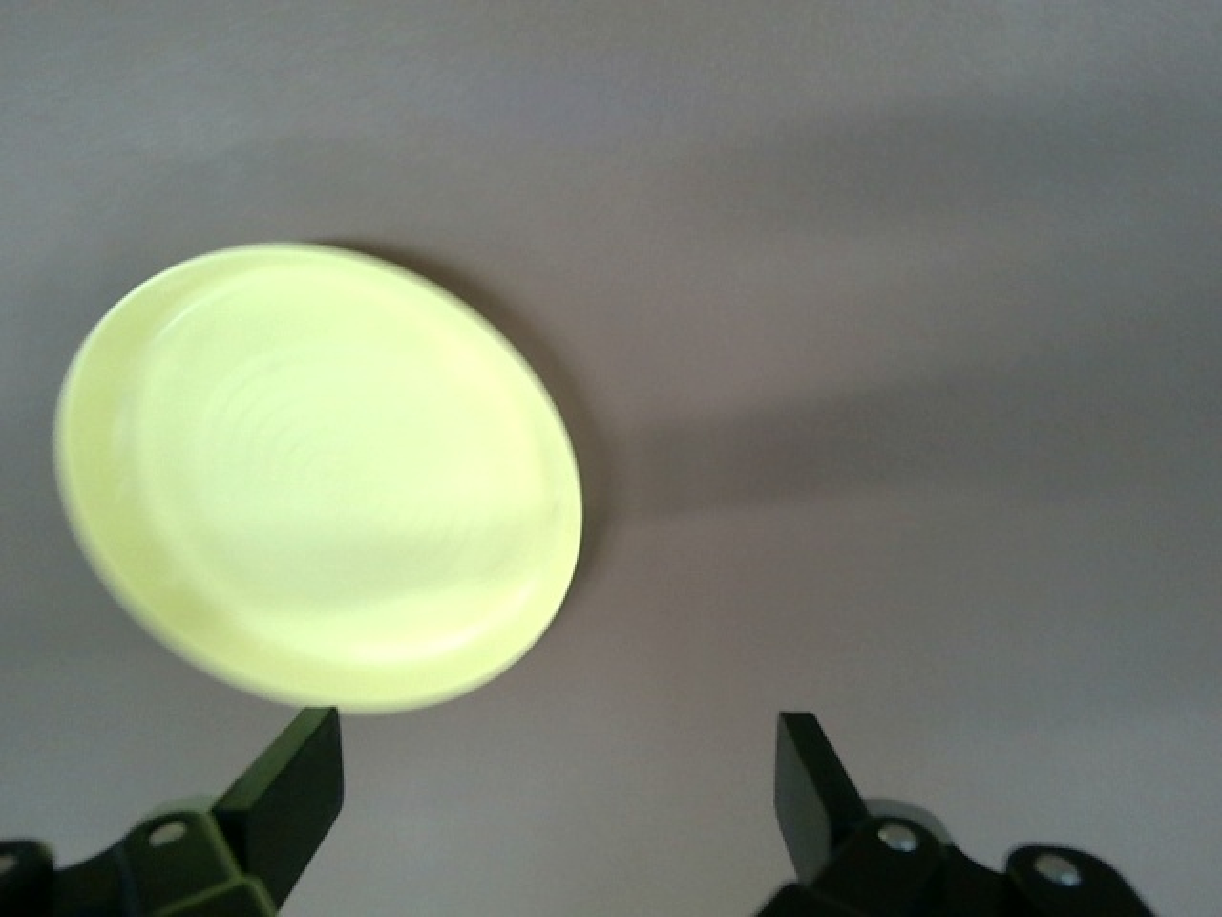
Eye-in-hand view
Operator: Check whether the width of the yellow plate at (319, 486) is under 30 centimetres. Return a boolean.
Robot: True
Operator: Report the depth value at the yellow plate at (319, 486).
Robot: It's roughly 27.8 centimetres from the lens.
